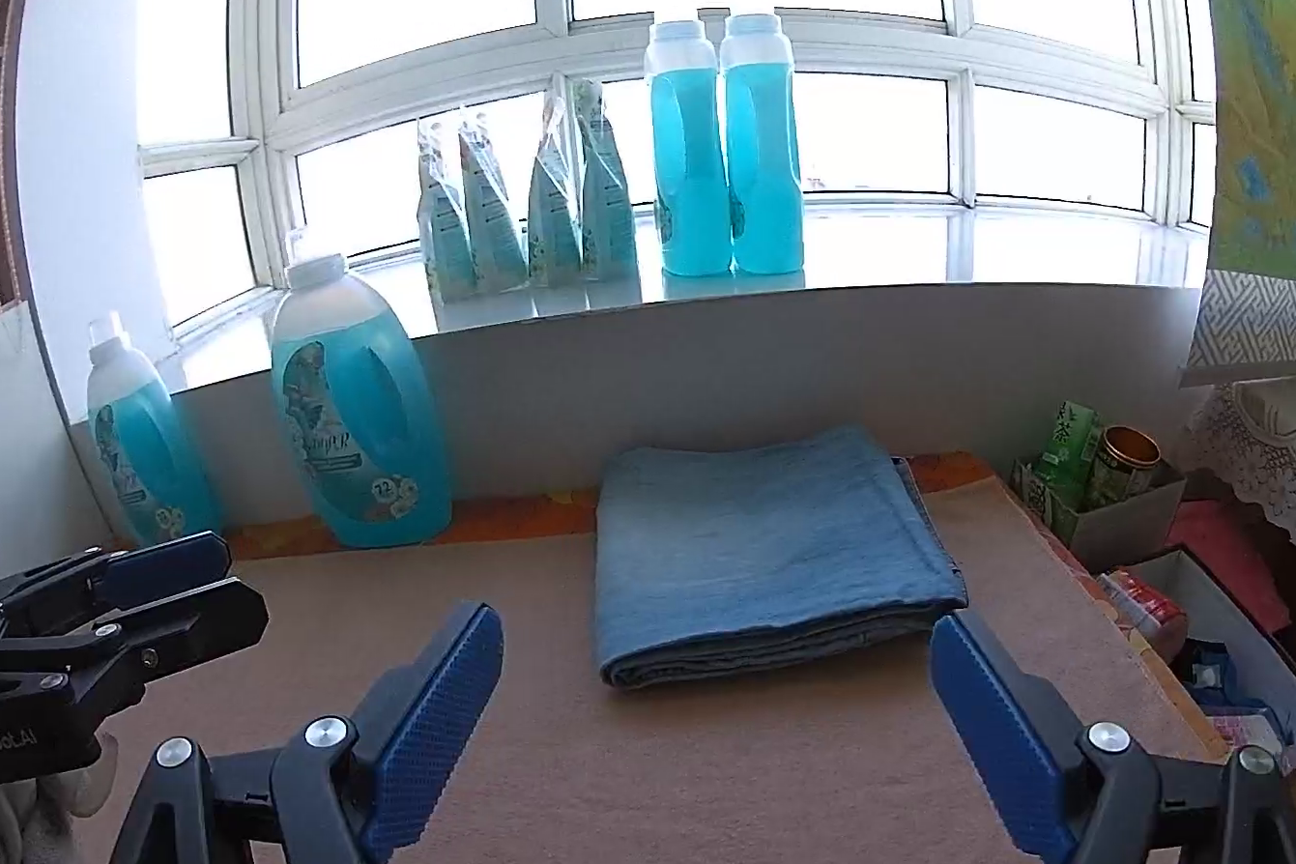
For the towel at x=769, y=557, the width is 25.2 centimetres.
